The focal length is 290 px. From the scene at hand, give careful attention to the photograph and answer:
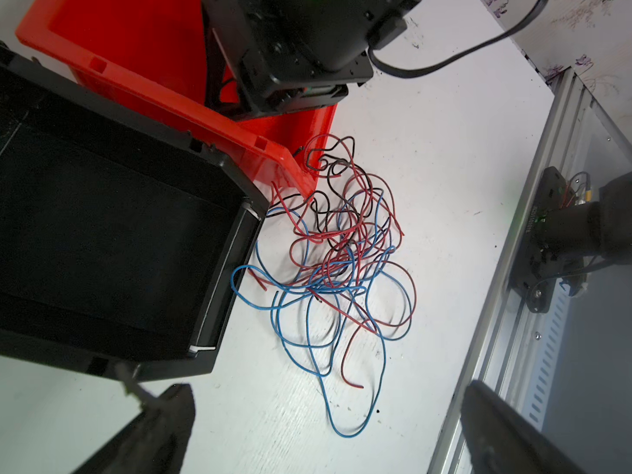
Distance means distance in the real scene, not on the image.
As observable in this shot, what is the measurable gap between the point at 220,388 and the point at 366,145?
0.25 meters

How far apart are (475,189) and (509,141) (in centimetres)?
10.8

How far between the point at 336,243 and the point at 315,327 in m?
0.07

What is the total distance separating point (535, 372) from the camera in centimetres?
35.9

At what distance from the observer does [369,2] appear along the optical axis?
123 mm

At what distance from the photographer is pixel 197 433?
0.719 feet

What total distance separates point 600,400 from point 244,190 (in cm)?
55.3

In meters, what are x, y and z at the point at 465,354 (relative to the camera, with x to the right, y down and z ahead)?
(0.167, 0.123, 0.322)

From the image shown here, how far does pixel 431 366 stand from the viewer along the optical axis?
303 millimetres

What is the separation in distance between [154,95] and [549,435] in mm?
519

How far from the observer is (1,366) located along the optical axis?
0.19 meters

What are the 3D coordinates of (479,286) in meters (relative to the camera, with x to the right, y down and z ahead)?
(0.196, 0.055, 0.344)

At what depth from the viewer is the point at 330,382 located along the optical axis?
0.855 feet

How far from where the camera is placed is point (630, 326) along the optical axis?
1.505 ft

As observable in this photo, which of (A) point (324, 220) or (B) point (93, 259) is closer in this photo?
(B) point (93, 259)

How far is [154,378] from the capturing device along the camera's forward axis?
0.511ft

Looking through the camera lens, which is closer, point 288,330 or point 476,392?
point 476,392

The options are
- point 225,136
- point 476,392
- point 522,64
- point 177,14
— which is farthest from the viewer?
point 522,64

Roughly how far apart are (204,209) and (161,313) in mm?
78

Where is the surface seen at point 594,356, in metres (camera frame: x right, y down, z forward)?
(0.405, 0.162, 0.410)

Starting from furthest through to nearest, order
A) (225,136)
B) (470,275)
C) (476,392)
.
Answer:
1. (470,275)
2. (225,136)
3. (476,392)

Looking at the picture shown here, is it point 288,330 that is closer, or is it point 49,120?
point 49,120

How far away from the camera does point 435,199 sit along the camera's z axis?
1.102 feet
